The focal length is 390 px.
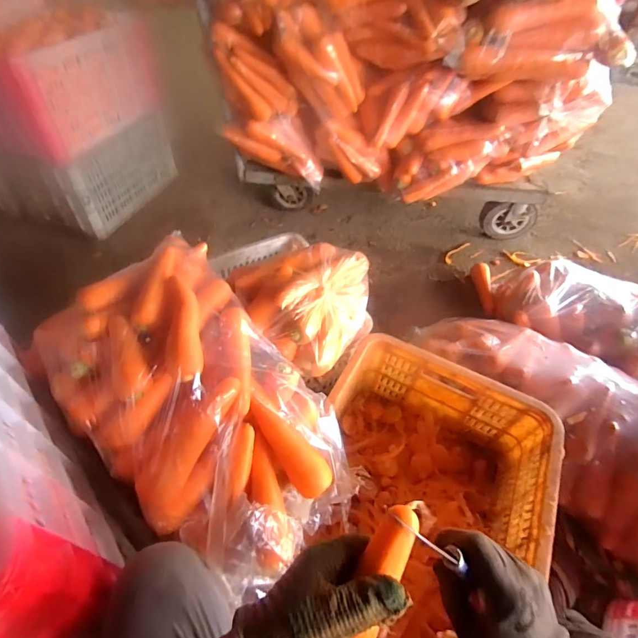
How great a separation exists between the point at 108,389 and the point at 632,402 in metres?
0.956

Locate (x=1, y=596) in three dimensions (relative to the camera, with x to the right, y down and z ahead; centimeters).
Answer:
(-21.5, 18.7, 25.6)

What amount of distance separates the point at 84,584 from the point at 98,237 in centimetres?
120.5

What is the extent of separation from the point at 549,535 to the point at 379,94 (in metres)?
1.053

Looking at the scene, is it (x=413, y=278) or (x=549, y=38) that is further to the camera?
(x=413, y=278)

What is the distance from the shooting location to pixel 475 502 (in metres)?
0.791

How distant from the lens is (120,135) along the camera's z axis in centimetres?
127.2

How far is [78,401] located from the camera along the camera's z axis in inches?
20.48

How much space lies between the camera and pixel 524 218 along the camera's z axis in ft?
4.460

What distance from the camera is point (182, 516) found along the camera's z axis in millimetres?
515

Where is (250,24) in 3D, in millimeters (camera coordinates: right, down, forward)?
(-175, -741, 927)

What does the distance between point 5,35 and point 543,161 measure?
1.585m

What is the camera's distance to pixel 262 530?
0.478m

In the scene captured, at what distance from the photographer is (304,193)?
1.428 metres

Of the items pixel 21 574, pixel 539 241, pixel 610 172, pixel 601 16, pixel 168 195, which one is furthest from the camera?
pixel 610 172

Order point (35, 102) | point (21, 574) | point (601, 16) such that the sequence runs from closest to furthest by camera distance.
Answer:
point (21, 574), point (601, 16), point (35, 102)

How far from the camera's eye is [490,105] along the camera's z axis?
3.418ft

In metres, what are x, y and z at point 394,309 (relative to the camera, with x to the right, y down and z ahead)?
(0.235, -0.034, 1.247)

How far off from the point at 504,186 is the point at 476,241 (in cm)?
23.4

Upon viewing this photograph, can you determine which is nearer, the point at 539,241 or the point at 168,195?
the point at 539,241

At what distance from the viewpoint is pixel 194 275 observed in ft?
2.064

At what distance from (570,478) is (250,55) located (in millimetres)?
1231
